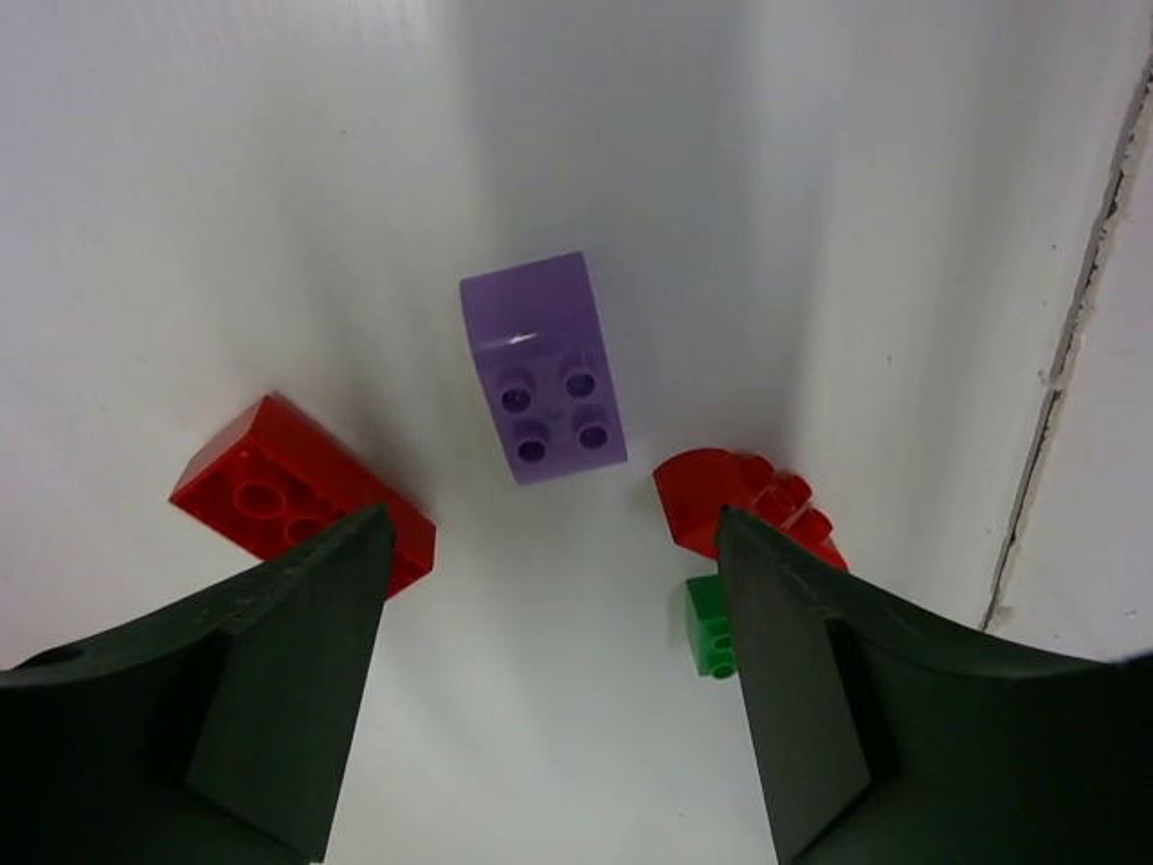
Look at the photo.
[request] When the purple lego at pixel [530, 314] is moved to the green lego at pixel [710, 635], is the motion up or down in the image?
[reply] down
[request] For the green lego at pixel [710, 635], the stationary target, which direction must the purple lego at pixel [530, 314] be moved horizontally in the image?
[reply] right
[request] Is the purple lego at pixel [530, 314] under 1.3cm wide?
[reply] No
